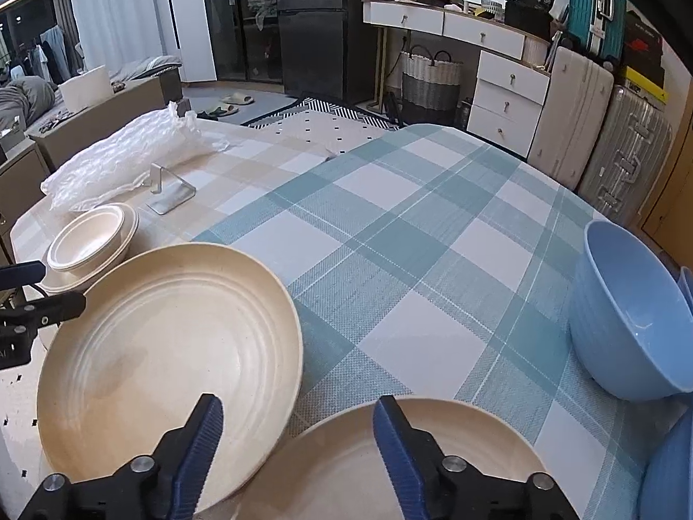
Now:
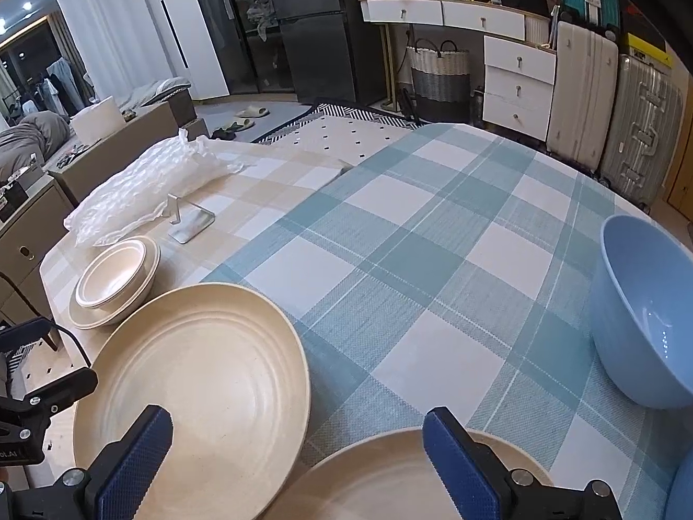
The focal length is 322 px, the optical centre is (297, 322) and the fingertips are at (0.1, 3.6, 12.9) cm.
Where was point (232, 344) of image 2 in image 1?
[216, 306]
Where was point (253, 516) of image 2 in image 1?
[235, 486]
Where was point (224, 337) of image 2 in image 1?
[208, 298]
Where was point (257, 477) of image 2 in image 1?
[240, 444]
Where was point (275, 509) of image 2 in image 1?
[260, 478]
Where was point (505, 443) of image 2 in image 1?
[494, 417]
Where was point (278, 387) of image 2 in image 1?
[265, 351]
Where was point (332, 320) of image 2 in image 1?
[318, 291]
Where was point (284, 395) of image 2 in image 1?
[271, 360]
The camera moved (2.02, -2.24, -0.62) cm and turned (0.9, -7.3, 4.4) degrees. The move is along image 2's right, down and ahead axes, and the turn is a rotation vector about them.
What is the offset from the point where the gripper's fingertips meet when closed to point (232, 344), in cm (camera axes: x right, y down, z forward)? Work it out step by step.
Same point in image 1: (216, 306)
Lens distortion: small
With the camera's turn undone = (216, 306) rotated by (-0.9, 7.3, -4.4) degrees = (258, 316)
Parallax in y = 316 − 344 = -28 px
Pixels from centre = 316 − 322 = -6 px
Depth = (focal length × move down − pixels from centre × move ahead) ÷ parallax = (322 × (-2.24) − (-6) × (-0.62)) ÷ (-28) = (-721.28 − 3.72) ÷ (-28) = -725 ÷ (-28) = 25.9 cm
Right of the camera = (x − centre x) × depth ÷ focal length = (232 − 297) × 25.9 ÷ 322 = -5.2 cm
Down from the camera = (y − centre y) × depth ÷ focal length = (344 − 322) × 25.9 ÷ 322 = 1.8 cm
Offset = (right, down, depth) − fingertips = (-5.2, 1.8, 25.9) − (0.1, 3.6, 12.9) = (-5.3, -1.8, 13.0) cm
Would the fingertips close on that exact spot? no
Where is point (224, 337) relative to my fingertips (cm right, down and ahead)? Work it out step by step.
Same point in image 1: (208, 298)
Lens distortion: small
With the camera's turn undone = (208, 298) rotated by (-0.9, 7.3, -4.4) degrees = (250, 309)
Parallax in y = 309 − 337 = -28 px
Pixels from centre = 309 − 322 = -13 px
Depth = (focal length × move down − pixels from centre × move ahead) ÷ parallax = (322 × (-2.24) − (-13) × (-0.62)) ÷ (-28) = (-721.28 − 8.06) ÷ (-28) = -729.34 ÷ (-28) = 26.0 cm
Right of the camera = (x − centre x) × depth ÷ focal length = (224 − 297) × 26.0 ÷ 322 = -5.9 cm
Down from the camera = (y − centre y) × depth ÷ focal length = (337 − 322) × 26.0 ÷ 322 = 1.2 cm
Offset = (right, down, depth) − fingertips = (-5.9, 1.2, 26.0) − (0.1, 3.6, 12.9) = (-6.0, -2.4, 13.1) cm
Would the fingertips close on that exact spot? no
